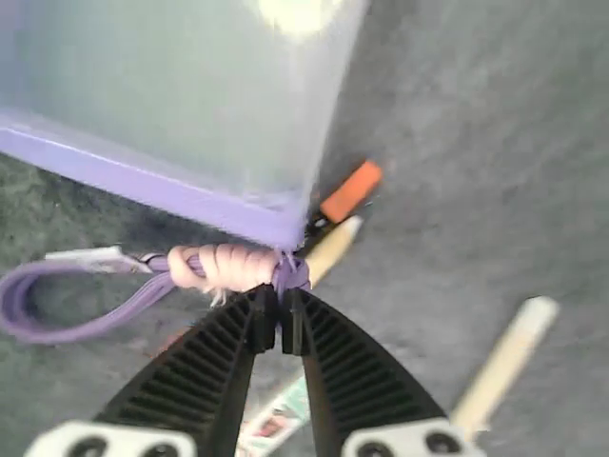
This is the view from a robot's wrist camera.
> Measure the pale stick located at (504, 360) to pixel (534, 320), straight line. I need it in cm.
2.3cm
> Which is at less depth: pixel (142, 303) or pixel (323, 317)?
pixel (323, 317)
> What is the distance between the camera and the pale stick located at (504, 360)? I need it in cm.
19.8cm
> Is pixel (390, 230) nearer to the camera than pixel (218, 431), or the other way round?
pixel (218, 431)
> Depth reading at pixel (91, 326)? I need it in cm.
18.7cm
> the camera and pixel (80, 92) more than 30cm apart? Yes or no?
no
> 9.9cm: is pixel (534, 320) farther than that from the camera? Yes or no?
yes
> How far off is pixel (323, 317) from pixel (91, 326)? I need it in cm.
12.1cm
